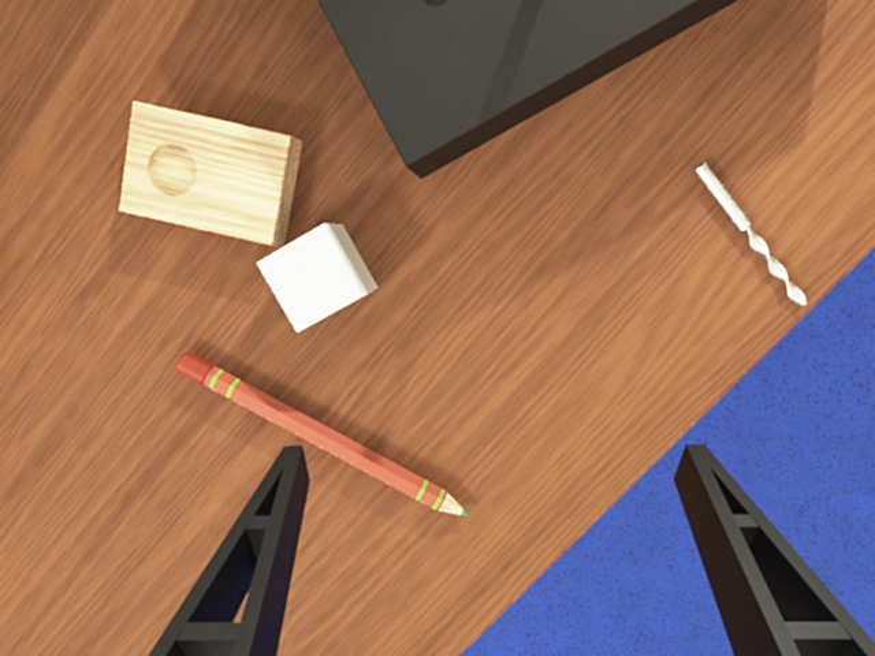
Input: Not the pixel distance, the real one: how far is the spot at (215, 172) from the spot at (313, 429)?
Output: 118 millimeters
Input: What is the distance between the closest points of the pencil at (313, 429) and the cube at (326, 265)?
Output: 40 millimeters
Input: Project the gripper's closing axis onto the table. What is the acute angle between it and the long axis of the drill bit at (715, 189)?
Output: 51 degrees
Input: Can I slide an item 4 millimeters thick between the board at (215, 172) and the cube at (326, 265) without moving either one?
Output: Yes
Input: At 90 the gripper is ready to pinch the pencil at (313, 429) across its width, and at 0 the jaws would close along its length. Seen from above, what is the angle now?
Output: 28 degrees
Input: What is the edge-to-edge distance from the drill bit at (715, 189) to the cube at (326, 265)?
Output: 142 millimeters
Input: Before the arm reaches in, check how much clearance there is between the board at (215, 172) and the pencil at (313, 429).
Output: 57 millimeters
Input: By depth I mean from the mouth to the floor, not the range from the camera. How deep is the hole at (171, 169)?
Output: 4 millimeters
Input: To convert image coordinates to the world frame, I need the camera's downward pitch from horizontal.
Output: 80 degrees
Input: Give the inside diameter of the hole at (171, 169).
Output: 22 millimeters
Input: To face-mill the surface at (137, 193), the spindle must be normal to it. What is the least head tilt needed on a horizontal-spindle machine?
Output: 90 degrees
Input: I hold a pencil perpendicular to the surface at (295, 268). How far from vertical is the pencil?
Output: 0 degrees
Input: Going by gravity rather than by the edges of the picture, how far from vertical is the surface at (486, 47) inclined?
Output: 90 degrees
